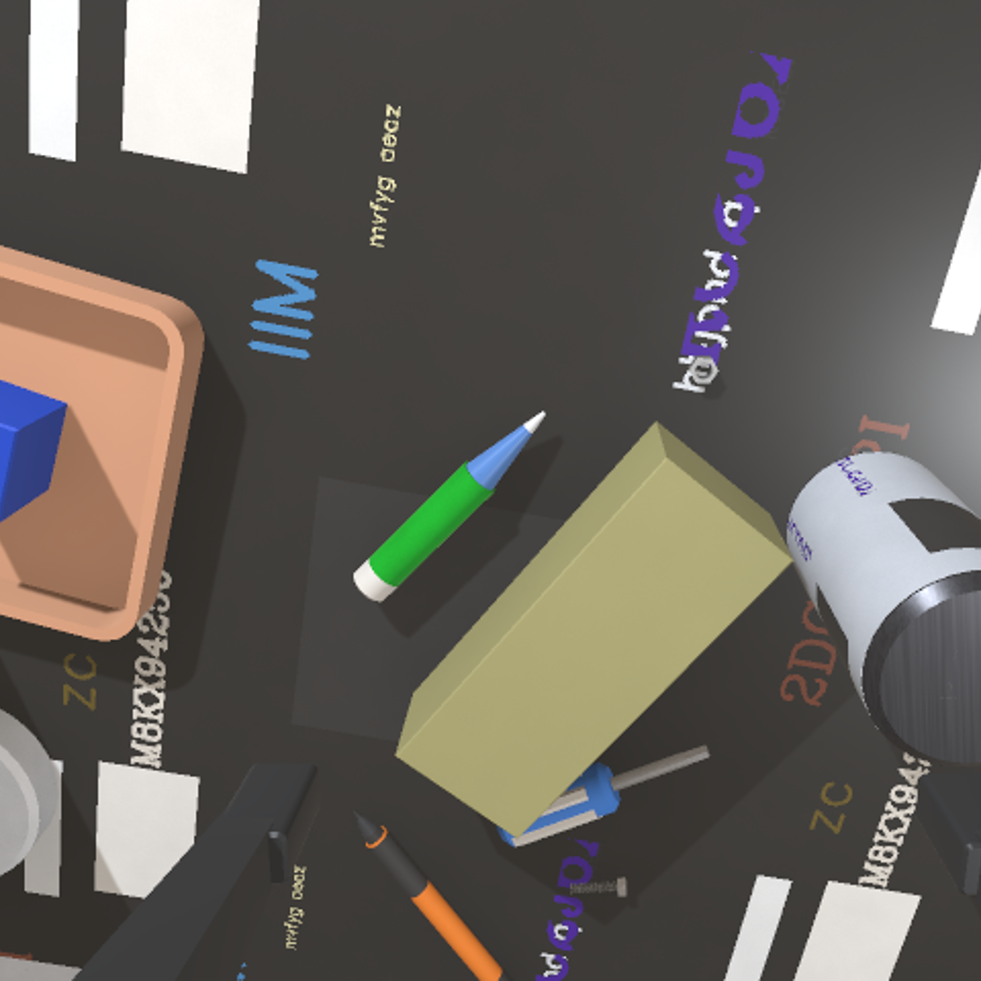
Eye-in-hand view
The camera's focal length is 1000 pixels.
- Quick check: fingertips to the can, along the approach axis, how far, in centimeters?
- 14.0 cm
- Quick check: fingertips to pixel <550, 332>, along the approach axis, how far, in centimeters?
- 25.7 cm
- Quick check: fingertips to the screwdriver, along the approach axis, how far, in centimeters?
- 25.2 cm
